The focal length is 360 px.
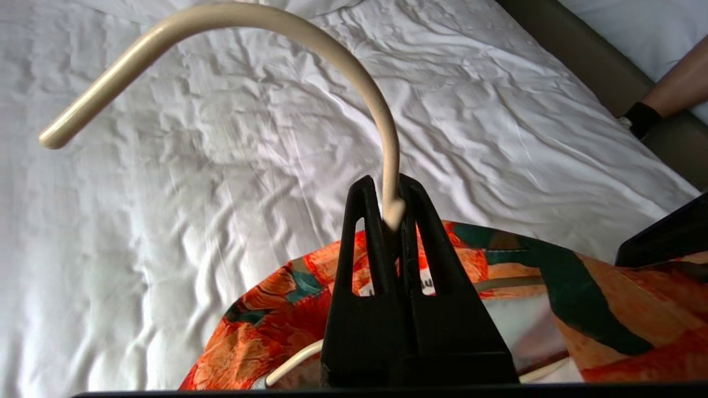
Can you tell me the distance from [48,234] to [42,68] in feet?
1.238

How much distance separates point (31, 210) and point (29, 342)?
0.646 ft

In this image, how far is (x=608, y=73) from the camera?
1223 mm

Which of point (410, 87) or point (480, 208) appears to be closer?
point (480, 208)

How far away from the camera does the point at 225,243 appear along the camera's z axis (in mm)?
495

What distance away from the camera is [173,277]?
0.468 meters

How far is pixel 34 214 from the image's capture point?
1.670 feet

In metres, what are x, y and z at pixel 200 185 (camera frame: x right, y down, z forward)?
(-0.227, -0.026, 0.544)

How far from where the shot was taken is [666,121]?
1.023 metres

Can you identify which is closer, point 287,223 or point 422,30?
point 287,223

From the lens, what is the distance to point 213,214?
0.517 m

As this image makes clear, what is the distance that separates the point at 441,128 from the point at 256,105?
0.322 m

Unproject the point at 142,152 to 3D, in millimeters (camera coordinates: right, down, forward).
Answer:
(-332, -79, 574)

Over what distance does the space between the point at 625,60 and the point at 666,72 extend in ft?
0.495

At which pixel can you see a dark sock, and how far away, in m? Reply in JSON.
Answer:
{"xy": [642, 119], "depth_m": 0.981}

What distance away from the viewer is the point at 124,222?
508 mm

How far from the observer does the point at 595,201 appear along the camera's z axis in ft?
1.745
